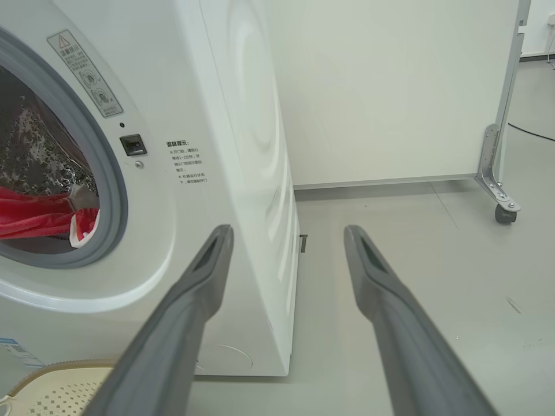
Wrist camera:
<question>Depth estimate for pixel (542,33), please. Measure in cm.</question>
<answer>251.1 cm</answer>
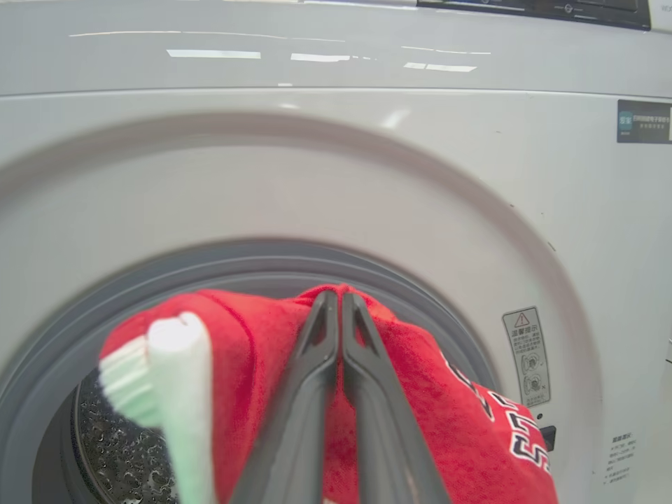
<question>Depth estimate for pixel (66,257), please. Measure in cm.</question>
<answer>15.4 cm</answer>
